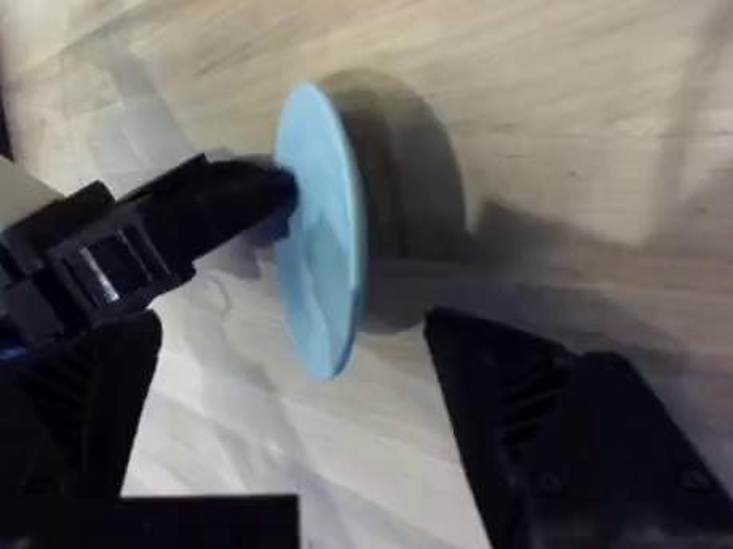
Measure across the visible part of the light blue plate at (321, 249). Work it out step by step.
Real size ≈ 10.7 cm
Edge pixels: (320, 90), (320, 377)
Apparent size = 377 - 90 = 287 px
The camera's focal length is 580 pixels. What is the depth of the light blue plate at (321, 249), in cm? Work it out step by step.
Depth = focal length × real size / apparent size = 580 × 10.7 / 287 = 21.6 cm
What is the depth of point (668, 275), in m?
0.162
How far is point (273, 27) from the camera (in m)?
0.249
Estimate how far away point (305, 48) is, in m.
0.239
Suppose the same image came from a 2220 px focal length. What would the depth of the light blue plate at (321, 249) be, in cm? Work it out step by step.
Depth = focal length × real size / apparent size = 2220 × 10.7 / 287 = 82.8 cm
